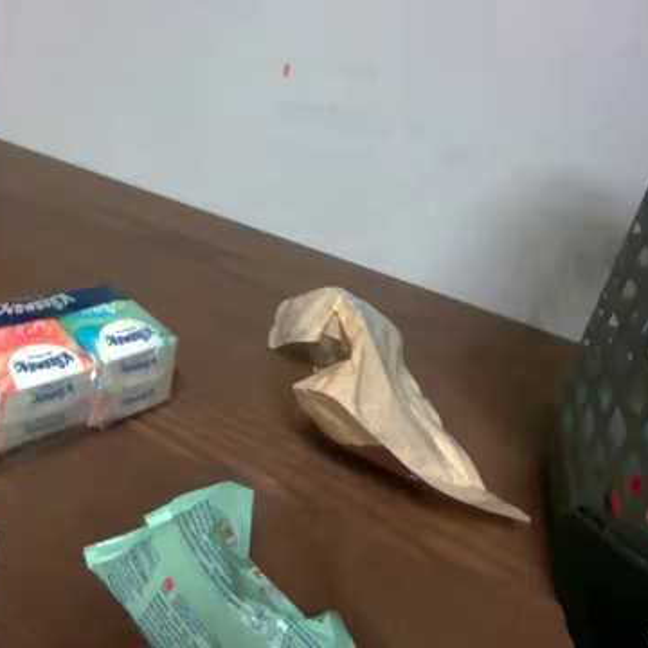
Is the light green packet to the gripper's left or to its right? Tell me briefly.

Hmm, left.

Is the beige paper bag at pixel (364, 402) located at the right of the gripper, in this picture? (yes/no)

yes

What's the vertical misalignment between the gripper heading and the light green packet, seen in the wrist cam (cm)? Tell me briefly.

12.0 cm down in the wrist view.

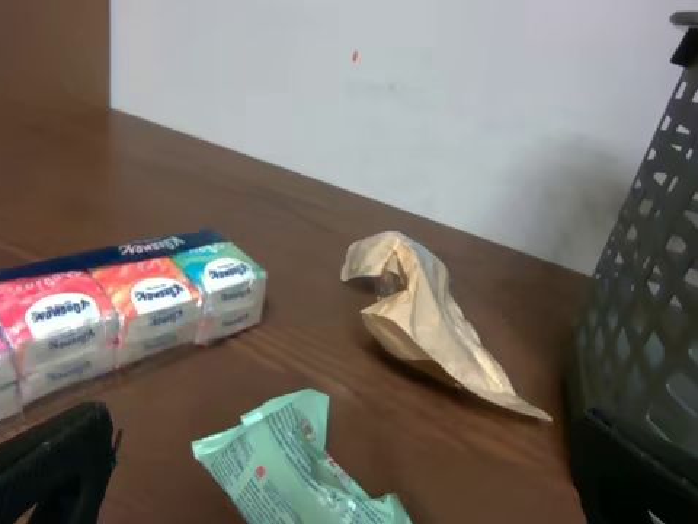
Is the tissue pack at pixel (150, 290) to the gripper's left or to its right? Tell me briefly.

Hmm, left.

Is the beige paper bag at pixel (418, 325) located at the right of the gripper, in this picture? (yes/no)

yes

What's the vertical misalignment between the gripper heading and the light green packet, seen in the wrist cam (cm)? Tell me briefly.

12.0 cm down in the wrist view.

